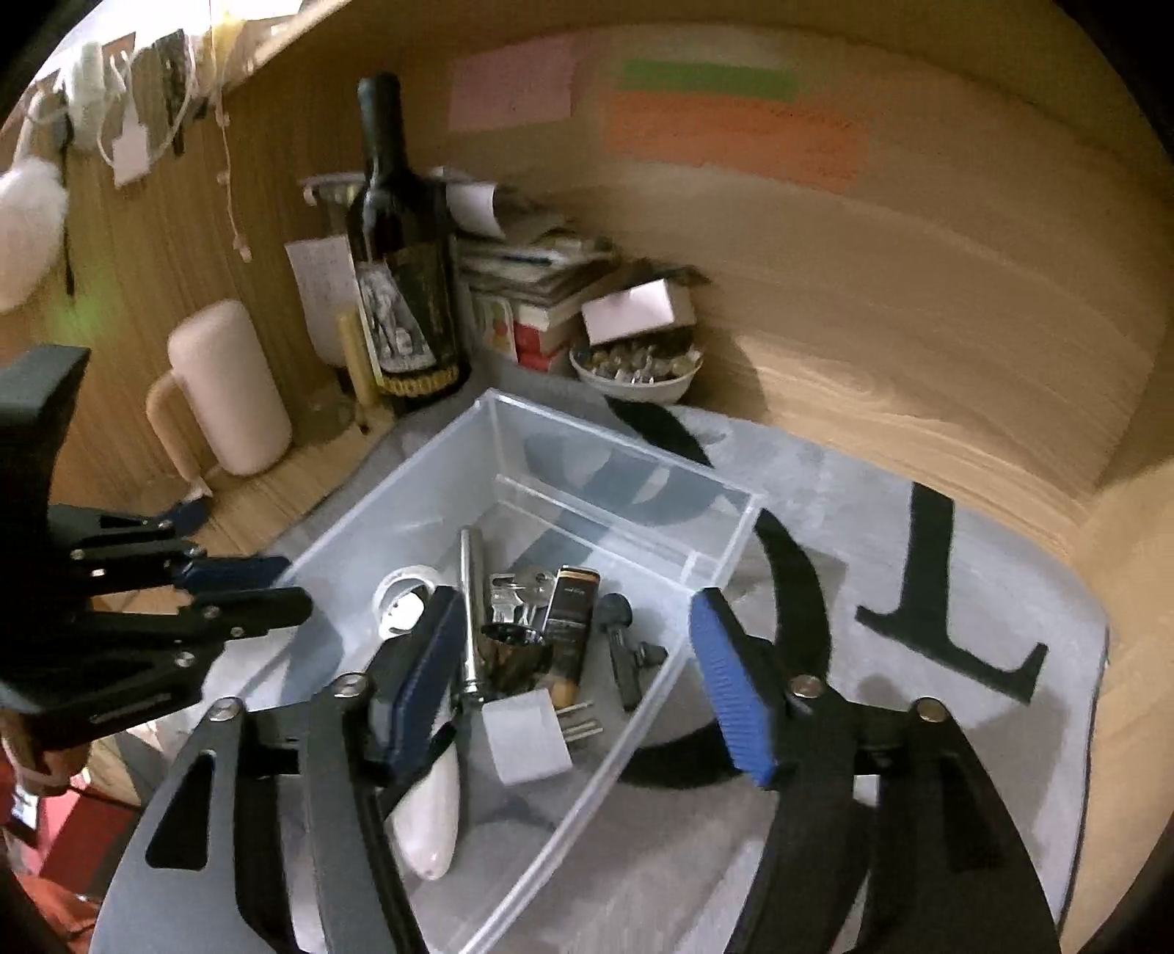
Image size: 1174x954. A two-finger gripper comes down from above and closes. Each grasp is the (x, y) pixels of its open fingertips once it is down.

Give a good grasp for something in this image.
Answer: [[477, 762], [587, 733]]

